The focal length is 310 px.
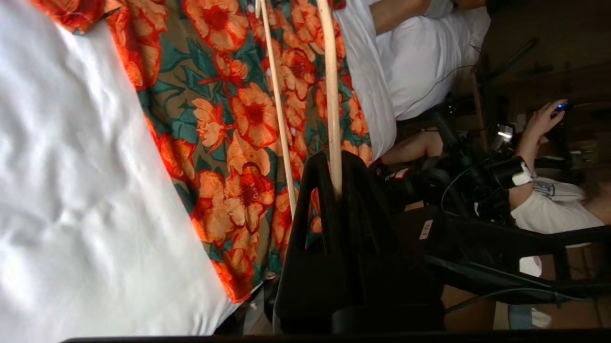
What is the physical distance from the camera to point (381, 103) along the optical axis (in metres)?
0.839

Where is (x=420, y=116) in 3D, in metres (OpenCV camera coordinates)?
(0.556, -0.278, 1.459)

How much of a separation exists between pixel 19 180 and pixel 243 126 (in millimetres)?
261

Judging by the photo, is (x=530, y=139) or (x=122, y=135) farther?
(x=530, y=139)

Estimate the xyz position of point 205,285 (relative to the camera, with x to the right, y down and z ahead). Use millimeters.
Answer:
(-126, 140, 389)

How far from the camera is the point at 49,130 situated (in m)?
0.284

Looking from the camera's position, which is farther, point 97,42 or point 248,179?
point 248,179

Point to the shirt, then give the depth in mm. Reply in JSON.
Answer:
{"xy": [238, 119], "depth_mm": 453}

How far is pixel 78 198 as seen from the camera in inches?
11.61

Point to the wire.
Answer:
(331, 71)

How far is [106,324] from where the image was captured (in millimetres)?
303

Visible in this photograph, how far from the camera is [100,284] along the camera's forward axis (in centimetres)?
30.2

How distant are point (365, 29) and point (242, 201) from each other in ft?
2.054

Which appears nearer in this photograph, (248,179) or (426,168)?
(248,179)

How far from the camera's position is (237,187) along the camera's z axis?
44.3 centimetres

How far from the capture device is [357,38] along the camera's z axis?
0.779 m

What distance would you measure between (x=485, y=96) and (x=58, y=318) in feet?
4.584

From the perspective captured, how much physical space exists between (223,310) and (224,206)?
0.471 feet

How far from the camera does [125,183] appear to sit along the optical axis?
33.1cm
